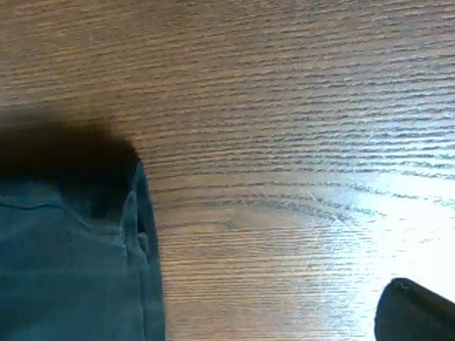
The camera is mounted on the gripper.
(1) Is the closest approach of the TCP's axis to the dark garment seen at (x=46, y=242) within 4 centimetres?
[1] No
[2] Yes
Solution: 1
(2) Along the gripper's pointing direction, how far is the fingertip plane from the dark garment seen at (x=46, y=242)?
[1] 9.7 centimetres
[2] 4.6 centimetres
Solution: 1
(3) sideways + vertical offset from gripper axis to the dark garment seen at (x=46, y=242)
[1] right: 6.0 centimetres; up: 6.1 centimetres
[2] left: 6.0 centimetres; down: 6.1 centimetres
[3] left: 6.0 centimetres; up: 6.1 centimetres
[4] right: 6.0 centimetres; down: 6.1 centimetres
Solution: 2
